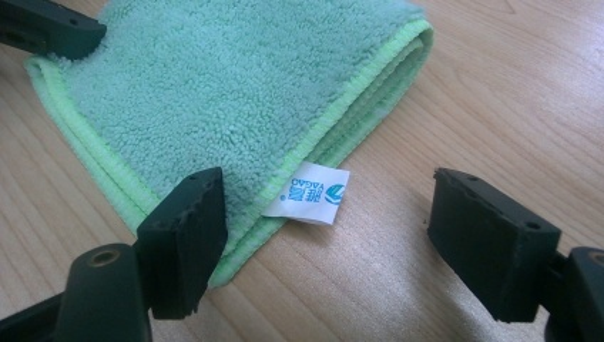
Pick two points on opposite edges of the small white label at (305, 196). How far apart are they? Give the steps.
Physical size ≈ 1.6 cm
Endpoints: (301, 219), (313, 164)
Size in the image = √((313 - 301)² + (219 - 164)²) = 56 px
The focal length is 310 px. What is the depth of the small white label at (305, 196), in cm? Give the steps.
Distance from the camera = focal length · physical size / size in the image = 310 · 1.6 / 56 = 8.9 cm
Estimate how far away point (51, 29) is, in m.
0.124
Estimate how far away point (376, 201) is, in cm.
11.0
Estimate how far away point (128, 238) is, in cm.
10.1
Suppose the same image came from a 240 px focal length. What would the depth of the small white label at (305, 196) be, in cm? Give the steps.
Distance from the camera = focal length · physical size / size in the image = 240 · 1.6 / 56 = 6.9 cm
